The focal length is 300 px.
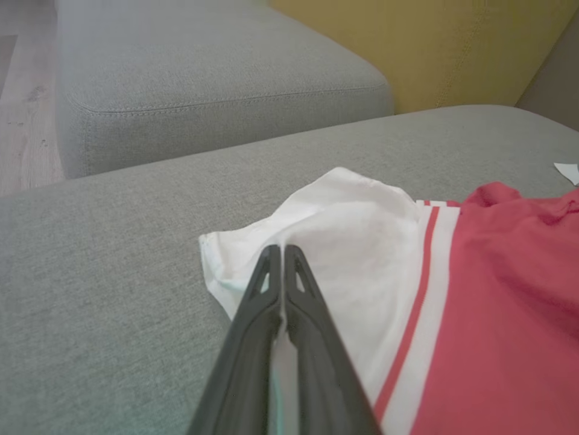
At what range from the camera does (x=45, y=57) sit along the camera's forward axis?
1.25 metres

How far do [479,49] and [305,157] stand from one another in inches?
18.20

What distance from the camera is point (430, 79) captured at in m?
0.55

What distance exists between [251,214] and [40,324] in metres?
0.11

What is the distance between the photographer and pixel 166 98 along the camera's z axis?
14.70 inches

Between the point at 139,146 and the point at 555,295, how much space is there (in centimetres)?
40.4

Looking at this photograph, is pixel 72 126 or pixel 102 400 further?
pixel 72 126

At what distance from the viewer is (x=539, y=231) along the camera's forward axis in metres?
0.15

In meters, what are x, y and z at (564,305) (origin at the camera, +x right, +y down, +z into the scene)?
(0.122, 0.039, 0.127)

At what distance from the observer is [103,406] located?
0.10 metres

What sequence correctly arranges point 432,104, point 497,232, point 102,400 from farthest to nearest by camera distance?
1. point 432,104
2. point 497,232
3. point 102,400

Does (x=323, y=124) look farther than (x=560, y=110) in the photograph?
No

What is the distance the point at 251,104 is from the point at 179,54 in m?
0.13

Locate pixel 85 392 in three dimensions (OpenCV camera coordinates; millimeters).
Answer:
(-73, 62, 98)

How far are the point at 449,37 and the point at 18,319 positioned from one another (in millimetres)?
652

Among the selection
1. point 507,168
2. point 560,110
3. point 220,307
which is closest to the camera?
point 220,307

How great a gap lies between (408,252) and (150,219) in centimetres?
14.2

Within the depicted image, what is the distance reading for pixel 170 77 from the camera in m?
0.39

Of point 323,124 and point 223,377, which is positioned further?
point 323,124

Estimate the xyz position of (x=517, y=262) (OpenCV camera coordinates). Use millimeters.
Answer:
(109, 22, 141)

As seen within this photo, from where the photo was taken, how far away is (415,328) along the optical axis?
0.12m

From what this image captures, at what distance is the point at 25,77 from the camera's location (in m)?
1.10

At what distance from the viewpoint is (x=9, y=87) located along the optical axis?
3.365ft
